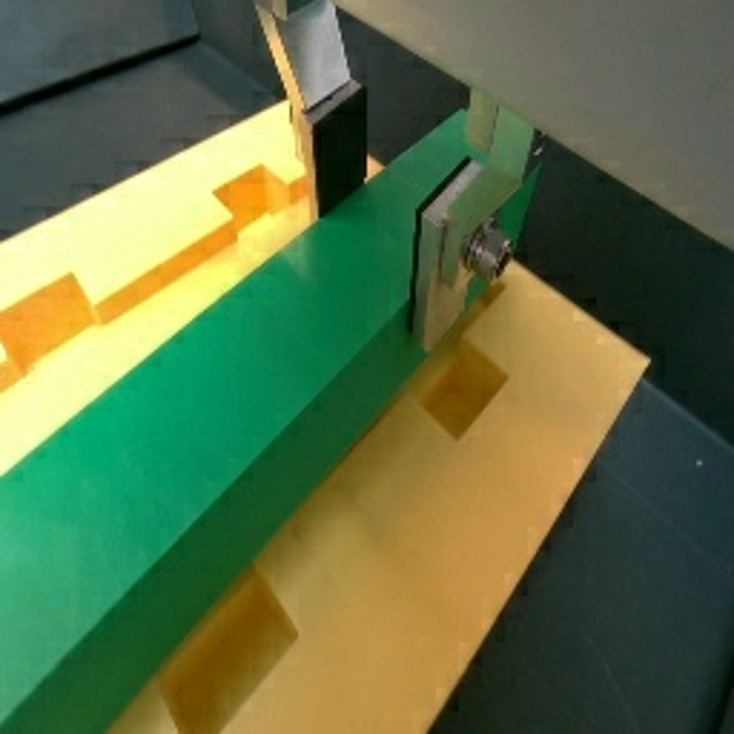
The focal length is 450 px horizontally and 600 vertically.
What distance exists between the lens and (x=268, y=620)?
14.0 cm

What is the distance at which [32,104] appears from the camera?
14.93 inches

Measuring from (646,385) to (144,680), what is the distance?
0.252m

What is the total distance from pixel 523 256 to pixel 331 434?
0.194 m

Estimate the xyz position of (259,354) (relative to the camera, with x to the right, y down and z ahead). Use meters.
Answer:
(-0.026, -0.002, 0.117)

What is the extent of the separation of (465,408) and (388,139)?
0.198 m

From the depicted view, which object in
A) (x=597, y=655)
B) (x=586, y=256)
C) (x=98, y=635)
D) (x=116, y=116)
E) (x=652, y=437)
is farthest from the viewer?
(x=116, y=116)

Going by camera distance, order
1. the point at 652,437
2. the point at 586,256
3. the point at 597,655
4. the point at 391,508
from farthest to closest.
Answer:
the point at 586,256
the point at 652,437
the point at 597,655
the point at 391,508

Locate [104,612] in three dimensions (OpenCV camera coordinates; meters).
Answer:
(-0.049, 0.036, 0.085)

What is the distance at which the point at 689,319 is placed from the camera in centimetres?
21.9

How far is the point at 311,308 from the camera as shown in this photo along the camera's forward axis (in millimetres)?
125

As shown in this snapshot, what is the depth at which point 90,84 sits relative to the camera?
401 mm

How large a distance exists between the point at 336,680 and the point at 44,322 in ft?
0.564

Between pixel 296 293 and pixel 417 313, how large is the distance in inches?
1.36

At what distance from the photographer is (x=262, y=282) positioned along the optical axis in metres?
0.129

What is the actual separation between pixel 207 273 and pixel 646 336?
8.92 inches

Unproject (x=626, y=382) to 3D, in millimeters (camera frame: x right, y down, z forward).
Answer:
(102, 5, 170)

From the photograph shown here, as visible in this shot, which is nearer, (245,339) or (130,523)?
(130,523)

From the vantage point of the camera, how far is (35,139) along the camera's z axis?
352mm

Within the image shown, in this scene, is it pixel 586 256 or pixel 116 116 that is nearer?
pixel 586 256

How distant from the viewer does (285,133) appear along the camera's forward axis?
260 mm

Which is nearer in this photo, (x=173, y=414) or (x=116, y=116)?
(x=173, y=414)

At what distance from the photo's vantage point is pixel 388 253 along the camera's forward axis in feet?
0.444
